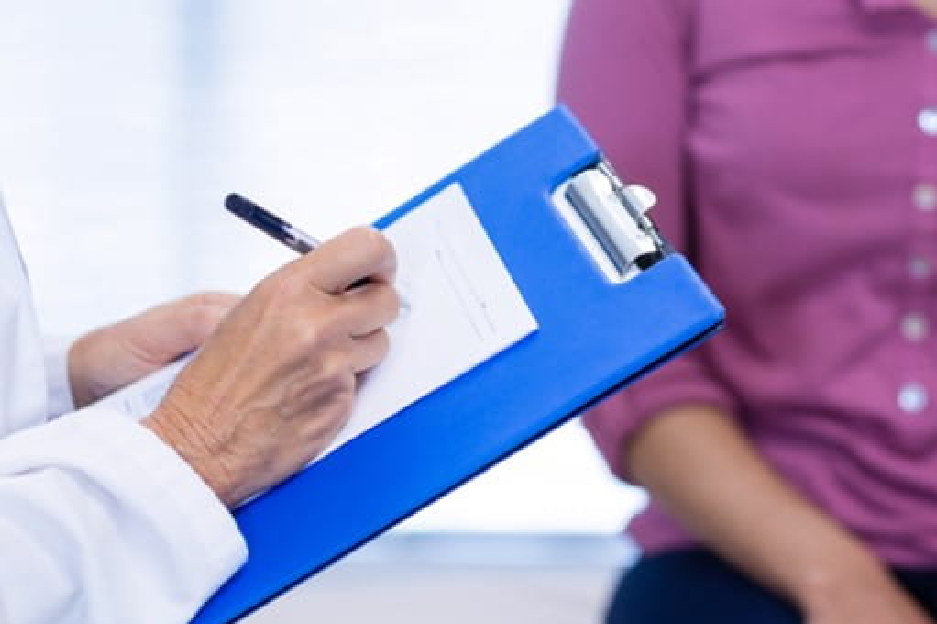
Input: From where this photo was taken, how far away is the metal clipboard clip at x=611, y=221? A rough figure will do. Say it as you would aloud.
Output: forty-one inches
